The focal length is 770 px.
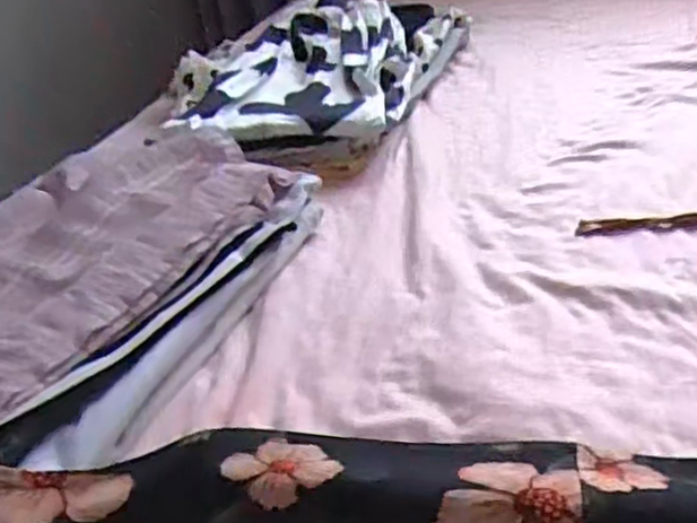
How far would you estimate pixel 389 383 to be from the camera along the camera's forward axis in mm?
561

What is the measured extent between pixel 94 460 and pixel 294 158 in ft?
1.54

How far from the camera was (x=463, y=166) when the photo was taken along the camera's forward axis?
849 millimetres

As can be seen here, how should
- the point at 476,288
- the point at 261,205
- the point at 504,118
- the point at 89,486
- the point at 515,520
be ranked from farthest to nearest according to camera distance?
the point at 504,118
the point at 261,205
the point at 476,288
the point at 89,486
the point at 515,520

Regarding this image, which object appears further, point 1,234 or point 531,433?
point 1,234

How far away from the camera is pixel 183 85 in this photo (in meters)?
1.11

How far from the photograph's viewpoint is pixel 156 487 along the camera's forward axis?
1.526ft

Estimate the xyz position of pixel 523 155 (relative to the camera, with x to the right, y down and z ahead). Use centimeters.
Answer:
(19.8, -12.0, 85.6)

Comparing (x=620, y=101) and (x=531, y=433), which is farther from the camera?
(x=620, y=101)

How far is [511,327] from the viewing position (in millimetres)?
588

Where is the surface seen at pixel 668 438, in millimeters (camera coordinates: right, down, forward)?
(207, 115, 482)

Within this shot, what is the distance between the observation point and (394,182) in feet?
2.77

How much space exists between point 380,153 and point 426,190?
123 millimetres

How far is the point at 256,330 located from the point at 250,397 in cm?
8.2

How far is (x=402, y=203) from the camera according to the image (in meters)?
0.80

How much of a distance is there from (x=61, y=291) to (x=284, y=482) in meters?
0.25

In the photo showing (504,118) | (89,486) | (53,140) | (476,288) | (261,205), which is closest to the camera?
(89,486)

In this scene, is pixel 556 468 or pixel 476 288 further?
pixel 476 288

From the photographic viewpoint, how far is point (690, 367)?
531mm

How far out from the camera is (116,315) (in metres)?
0.57

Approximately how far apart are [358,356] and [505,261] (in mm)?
176

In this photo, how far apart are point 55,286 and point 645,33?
98.7cm

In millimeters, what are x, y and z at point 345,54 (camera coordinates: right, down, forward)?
(-4, -302, 1131)
